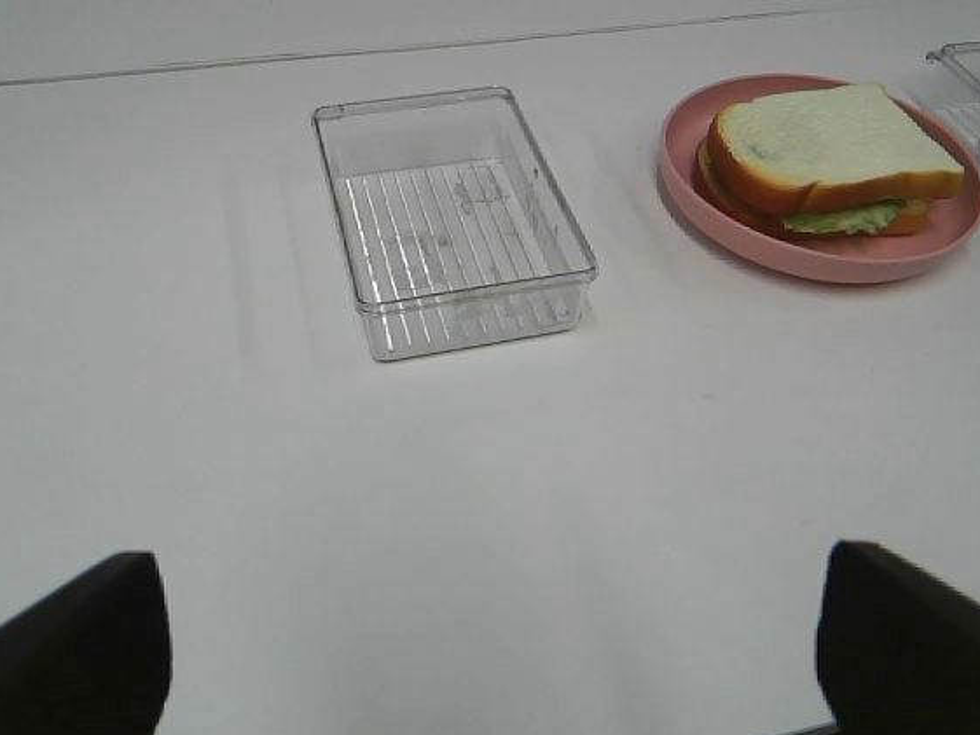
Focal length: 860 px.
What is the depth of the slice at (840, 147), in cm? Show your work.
Physical size: about 13.4 cm
Edges: (712, 163), (927, 137)
Apparent size = sqrt((927 - 712)^2 + (163 - 137)^2) = 217 px
Depth = focal length * physical size / apparent size = 860 * 13.4 / 217 = 53.1 cm
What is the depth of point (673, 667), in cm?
36.7
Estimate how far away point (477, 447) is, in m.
0.441
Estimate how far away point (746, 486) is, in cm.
42.9
